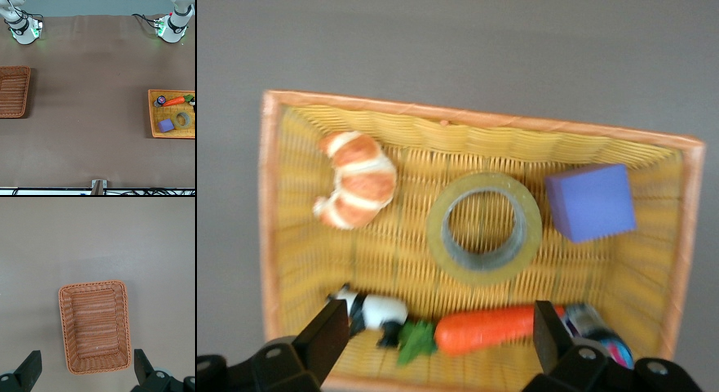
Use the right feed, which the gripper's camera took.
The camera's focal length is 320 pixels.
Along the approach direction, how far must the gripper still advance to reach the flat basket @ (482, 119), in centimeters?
12.8 centimetres

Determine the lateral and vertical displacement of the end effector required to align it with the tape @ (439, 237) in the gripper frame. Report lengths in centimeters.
left: 1.1 centimetres / up: 1.1 centimetres

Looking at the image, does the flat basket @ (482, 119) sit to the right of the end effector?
yes

